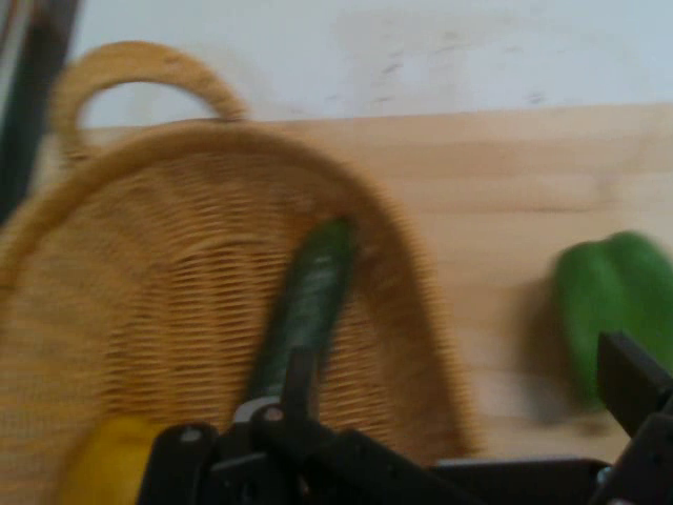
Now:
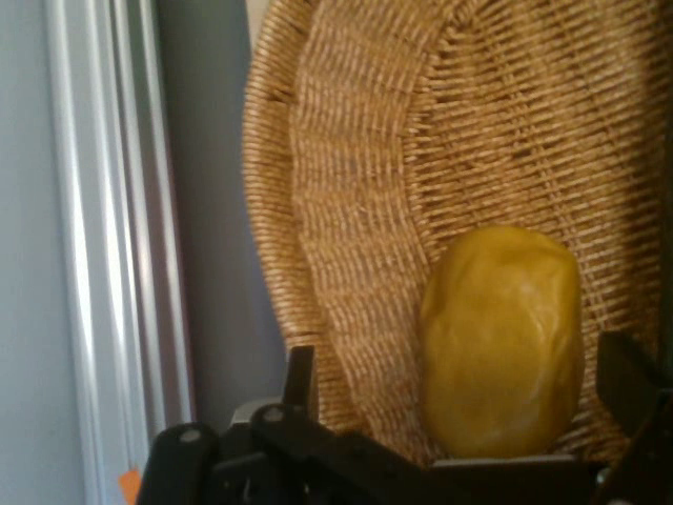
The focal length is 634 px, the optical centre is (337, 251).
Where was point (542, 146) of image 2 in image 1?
[195, 366]
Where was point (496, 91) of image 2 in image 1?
[176, 319]
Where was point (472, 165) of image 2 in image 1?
[147, 368]
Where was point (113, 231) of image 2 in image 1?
out of view
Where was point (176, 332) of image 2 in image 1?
out of view
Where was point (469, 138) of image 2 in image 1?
[150, 348]
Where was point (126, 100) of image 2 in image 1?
out of view
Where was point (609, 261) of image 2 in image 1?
hidden
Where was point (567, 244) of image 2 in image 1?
hidden
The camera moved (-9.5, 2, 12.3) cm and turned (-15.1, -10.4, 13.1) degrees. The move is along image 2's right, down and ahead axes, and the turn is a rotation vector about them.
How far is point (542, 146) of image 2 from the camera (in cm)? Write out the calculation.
In image 1: (195, 366)
Lens distortion: small
Without the rotation = (195, 366) rotated by (15.1, 10.4, -13.1) degrees = (323, 213)
Shift in x = 323 − 542 = -219 px
Pixels from centre = 323 − 337 = -14 px
Depth = (focal length × move right − pixels from centre × move ahead) / shift = (634 × (-9.5) − (-14) × 12.3) / (-219) = (-6023 − (-172.2)) / (-219) = -5850.8 / (-219) = 26.7 cm
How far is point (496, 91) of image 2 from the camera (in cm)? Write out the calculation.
In image 1: (176, 319)
Lens distortion: small
Without the rotation = (176, 319) rotated by (15.1, 10.4, -13.1) degrees = (294, 173)
Shift in x = 294 − 496 = -202 px
Pixels from centre = 294 − 337 = -43 px
Depth = (focal length × move right − pixels from centre × move ahead) / shift = (634 × (-9.5) − (-43) × 12.3) / (-202) = (-6023 − (-528.9)) / (-202) = -5494.1 / (-202) = 27.2 cm
